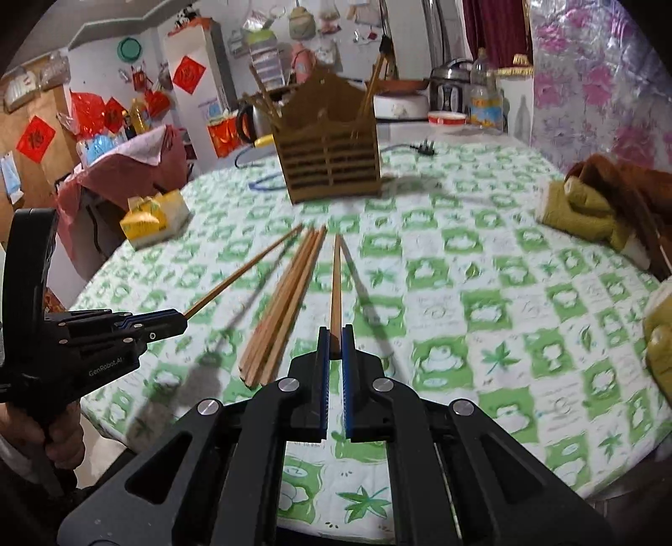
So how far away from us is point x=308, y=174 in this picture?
0.363 meters
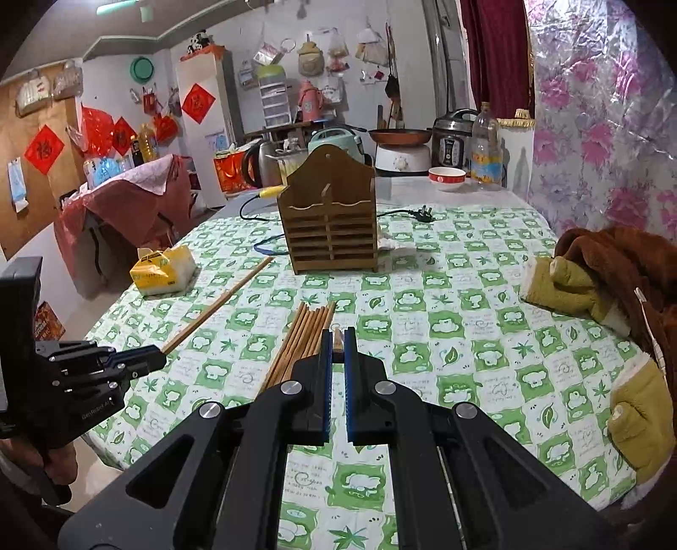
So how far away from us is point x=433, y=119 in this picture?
1.908 meters
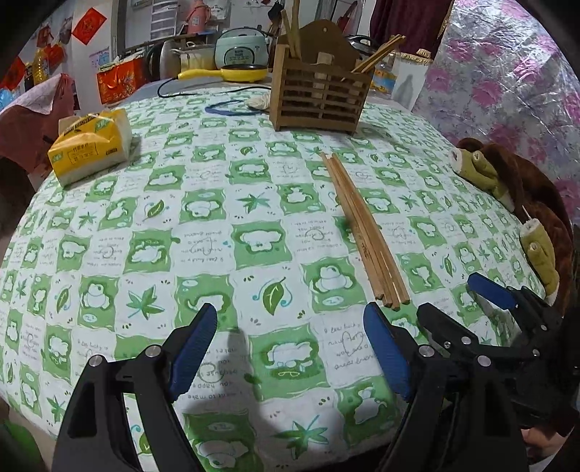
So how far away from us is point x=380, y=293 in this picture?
0.161 meters
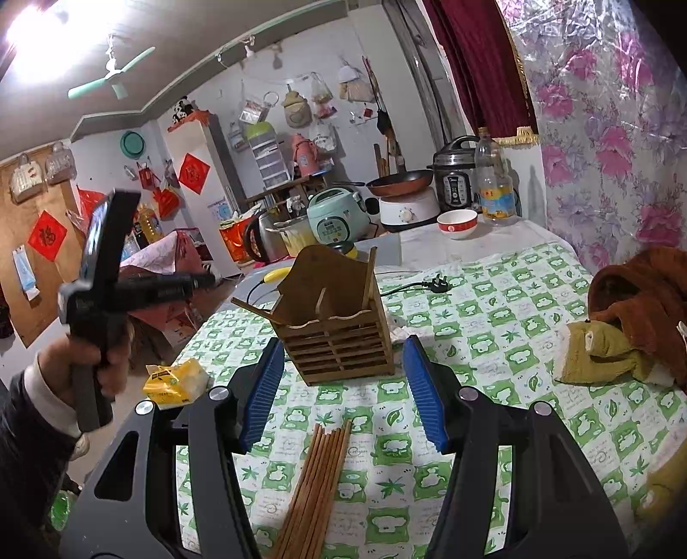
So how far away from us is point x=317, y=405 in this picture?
0.349 meters
